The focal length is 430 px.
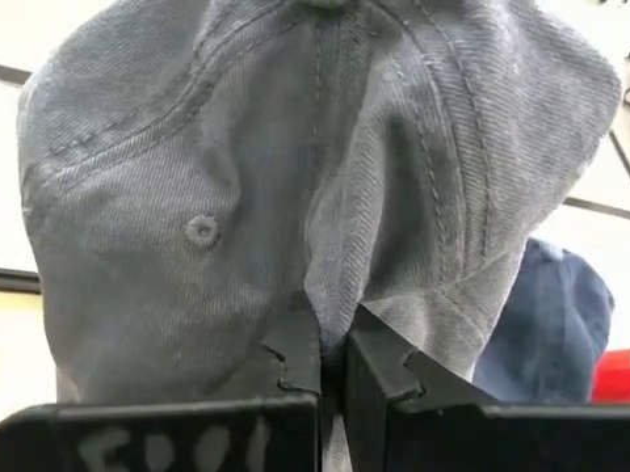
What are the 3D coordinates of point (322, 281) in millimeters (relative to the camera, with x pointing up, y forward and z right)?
(-10, 90, 1)

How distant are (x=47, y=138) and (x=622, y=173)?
264.6 cm

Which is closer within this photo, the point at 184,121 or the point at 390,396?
the point at 390,396

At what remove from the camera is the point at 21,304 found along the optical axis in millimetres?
444

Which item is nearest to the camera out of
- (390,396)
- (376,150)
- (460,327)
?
(390,396)

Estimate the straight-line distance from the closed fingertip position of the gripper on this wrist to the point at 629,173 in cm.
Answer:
262.0

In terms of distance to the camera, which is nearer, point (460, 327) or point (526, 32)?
point (526, 32)

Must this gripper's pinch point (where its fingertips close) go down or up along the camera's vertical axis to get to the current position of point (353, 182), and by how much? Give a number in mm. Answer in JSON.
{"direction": "up", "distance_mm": 31}

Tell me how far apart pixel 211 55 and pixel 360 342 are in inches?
2.79

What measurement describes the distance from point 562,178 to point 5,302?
1.721 ft

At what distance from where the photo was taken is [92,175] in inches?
3.82

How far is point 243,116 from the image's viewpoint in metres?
0.101

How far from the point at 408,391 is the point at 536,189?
0.058 meters

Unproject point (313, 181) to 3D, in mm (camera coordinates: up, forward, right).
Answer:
(13, 103, -1)

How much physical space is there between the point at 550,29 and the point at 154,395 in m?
0.126

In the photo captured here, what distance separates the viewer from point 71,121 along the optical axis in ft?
0.326

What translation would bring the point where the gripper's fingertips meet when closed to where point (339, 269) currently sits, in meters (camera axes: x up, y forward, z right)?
(0.013, -0.023, 0.001)

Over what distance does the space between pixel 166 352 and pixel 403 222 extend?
6.6 cm

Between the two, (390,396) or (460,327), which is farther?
(460,327)

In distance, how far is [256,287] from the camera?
0.344ft

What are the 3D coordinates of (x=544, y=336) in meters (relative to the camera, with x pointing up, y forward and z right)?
(-0.064, 0.278, 0.146)

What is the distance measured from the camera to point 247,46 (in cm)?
9.6

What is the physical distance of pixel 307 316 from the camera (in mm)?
91

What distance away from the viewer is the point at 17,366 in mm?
414

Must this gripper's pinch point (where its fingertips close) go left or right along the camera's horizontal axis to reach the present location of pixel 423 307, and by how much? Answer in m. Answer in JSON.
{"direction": "right", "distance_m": 0.024}

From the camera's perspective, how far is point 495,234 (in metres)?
0.096

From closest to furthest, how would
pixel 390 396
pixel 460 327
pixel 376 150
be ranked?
pixel 390 396, pixel 376 150, pixel 460 327
